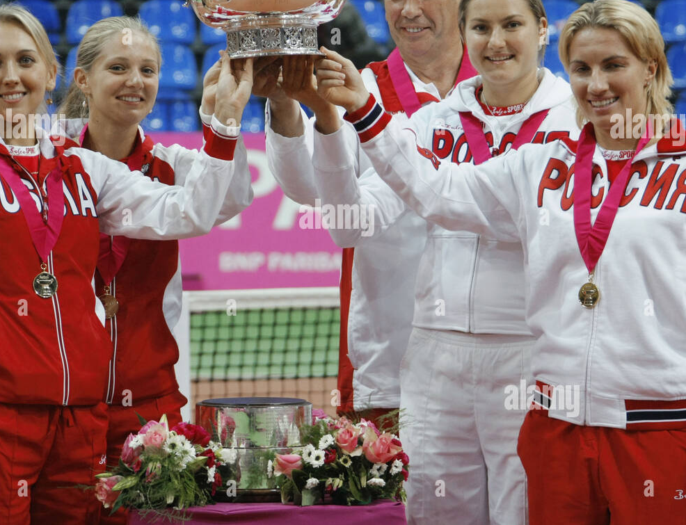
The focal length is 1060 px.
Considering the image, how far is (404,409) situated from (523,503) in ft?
1.58

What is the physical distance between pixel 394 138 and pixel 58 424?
52.1 inches

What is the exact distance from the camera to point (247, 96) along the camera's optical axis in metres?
3.13

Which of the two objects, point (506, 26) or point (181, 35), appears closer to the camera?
point (506, 26)

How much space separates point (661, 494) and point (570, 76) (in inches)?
47.8

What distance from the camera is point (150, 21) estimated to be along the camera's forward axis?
31.1ft

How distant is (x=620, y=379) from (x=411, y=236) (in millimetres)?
1171

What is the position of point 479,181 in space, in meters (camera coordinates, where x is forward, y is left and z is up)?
(3.30, -0.43, 0.25)

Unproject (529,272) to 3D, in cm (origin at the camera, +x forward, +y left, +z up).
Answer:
(311, -55, -3)

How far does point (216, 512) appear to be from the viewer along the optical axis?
8.89 ft

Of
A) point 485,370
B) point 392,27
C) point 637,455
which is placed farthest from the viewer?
point 392,27

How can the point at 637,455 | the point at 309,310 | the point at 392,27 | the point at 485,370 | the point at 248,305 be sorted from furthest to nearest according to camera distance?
the point at 309,310, the point at 248,305, the point at 392,27, the point at 485,370, the point at 637,455

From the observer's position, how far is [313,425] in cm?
298

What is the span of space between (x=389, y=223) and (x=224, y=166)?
69 centimetres

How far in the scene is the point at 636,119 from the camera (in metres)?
3.01

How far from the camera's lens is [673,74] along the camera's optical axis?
9920mm

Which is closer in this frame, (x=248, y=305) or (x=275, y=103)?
(x=275, y=103)

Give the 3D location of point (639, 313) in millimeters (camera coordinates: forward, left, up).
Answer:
(2866, -802, -139)

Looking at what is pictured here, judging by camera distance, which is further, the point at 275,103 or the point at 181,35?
the point at 181,35

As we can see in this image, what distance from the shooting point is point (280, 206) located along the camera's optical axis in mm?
7759

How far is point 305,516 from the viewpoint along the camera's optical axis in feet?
8.97

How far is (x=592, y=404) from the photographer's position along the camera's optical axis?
9.50ft

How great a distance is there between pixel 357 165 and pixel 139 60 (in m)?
0.86
